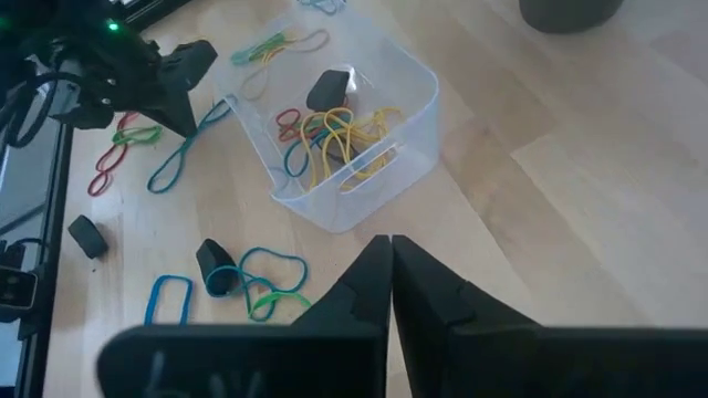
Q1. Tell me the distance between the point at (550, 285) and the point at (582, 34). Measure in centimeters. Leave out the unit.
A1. 23.1

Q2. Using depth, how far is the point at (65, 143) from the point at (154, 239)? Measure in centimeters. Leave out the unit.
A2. 28.7

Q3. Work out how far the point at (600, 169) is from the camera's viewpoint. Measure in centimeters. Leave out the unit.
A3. 25.6

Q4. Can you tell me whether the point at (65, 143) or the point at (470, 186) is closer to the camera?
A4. point at (470, 186)

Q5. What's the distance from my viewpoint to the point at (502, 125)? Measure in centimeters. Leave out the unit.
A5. 29.8

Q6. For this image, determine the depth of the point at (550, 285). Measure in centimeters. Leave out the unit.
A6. 23.3

